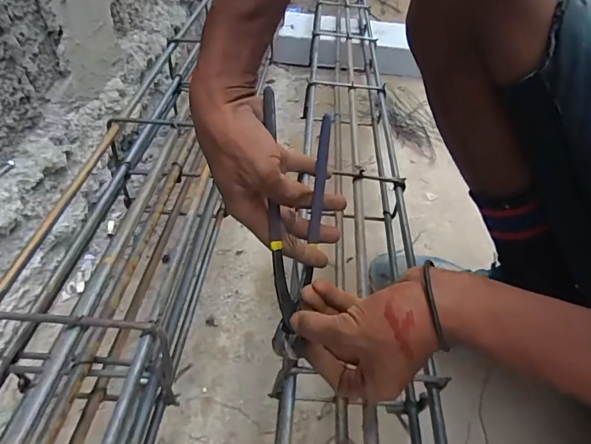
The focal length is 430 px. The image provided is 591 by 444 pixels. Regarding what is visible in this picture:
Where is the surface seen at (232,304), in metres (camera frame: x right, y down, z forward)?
(-0.086, 0.112, 0.588)

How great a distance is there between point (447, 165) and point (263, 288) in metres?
0.46

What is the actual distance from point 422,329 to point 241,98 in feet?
0.68

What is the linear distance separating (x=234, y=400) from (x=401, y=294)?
0.29 m

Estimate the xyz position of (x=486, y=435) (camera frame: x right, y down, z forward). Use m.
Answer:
(0.211, 0.236, 0.478)

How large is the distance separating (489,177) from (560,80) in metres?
0.11

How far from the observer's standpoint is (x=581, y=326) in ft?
0.87

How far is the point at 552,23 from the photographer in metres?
0.34

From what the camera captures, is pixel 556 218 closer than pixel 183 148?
Yes

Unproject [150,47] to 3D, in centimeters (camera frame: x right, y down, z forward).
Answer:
(-26.8, -32.1, 79.4)

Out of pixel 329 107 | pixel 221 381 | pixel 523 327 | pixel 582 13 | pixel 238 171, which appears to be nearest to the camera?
pixel 523 327

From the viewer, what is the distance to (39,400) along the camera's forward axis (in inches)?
10.51

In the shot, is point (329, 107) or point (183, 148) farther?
point (329, 107)

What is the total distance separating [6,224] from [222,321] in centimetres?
27.0

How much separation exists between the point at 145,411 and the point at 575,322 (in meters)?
0.30

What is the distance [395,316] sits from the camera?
0.28 metres

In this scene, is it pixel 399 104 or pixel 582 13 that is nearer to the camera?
pixel 582 13

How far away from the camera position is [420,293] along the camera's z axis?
0.28 meters

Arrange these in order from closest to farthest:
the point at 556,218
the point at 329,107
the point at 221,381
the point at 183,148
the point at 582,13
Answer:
1. the point at 582,13
2. the point at 556,218
3. the point at 221,381
4. the point at 183,148
5. the point at 329,107

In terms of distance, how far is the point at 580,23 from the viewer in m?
0.35

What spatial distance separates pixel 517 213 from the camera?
44.6 centimetres

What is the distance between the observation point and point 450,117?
0.42 m

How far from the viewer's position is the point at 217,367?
517 mm
